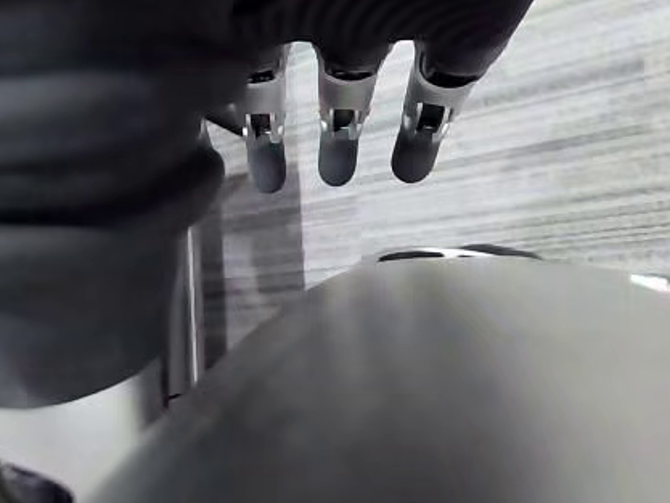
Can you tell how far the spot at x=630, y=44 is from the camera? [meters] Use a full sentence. The spot at x=630, y=44 sits 0.511 meters from the camera.
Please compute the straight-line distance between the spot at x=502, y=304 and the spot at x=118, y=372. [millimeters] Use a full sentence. Between the spot at x=502, y=304 and the spot at x=118, y=372, the distance is 118 millimeters.
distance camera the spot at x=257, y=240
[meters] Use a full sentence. The z-distance from the camera to the spot at x=257, y=240 is 0.724 meters.
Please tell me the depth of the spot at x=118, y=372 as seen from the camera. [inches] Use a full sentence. The distance from the camera to the spot at x=118, y=372 is 2.7 inches.
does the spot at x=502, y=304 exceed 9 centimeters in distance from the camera Yes
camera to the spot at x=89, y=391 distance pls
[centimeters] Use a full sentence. Seen from the camera, the spot at x=89, y=391 lies at a depth of 6.8 centimeters.
